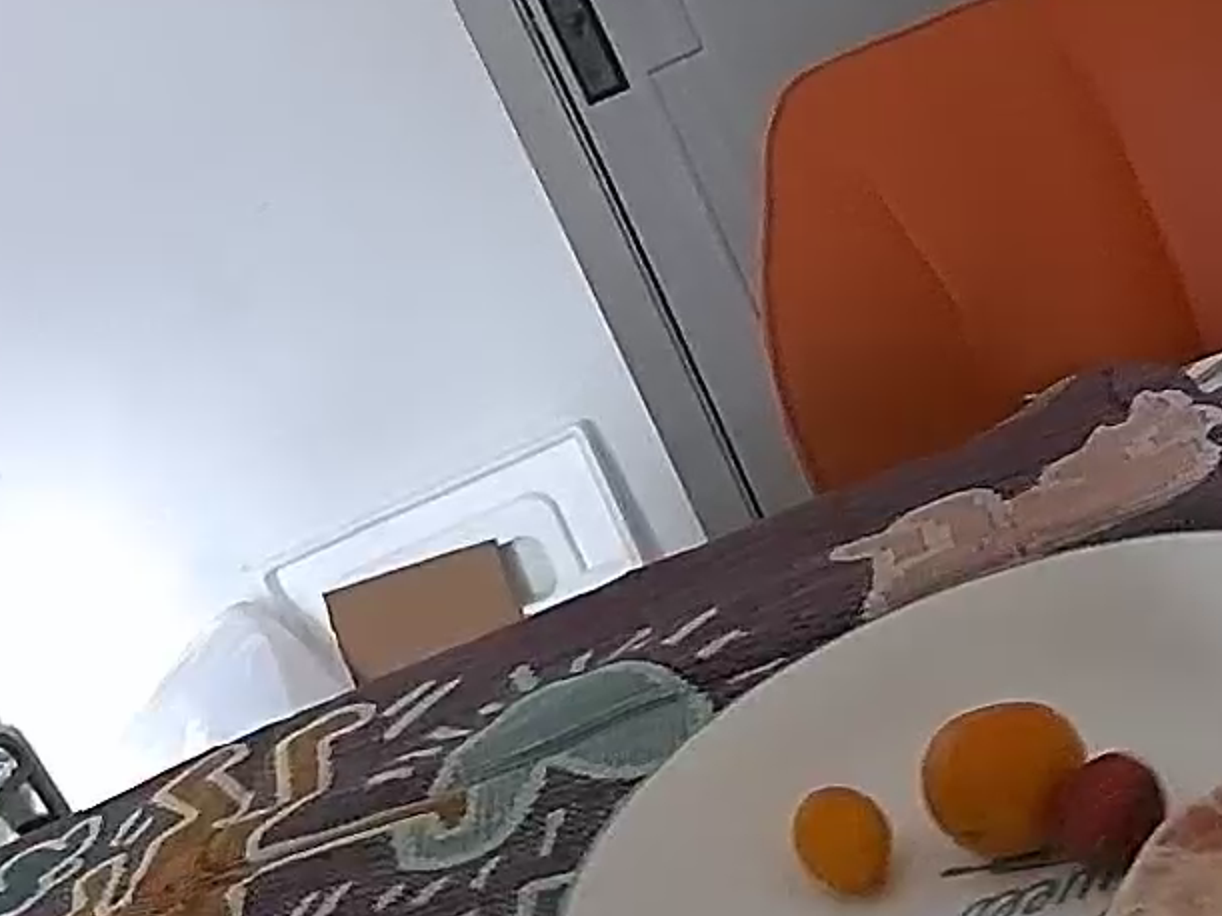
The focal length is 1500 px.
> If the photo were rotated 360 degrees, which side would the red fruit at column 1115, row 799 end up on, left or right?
Right.
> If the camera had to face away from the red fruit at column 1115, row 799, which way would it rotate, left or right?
Left.
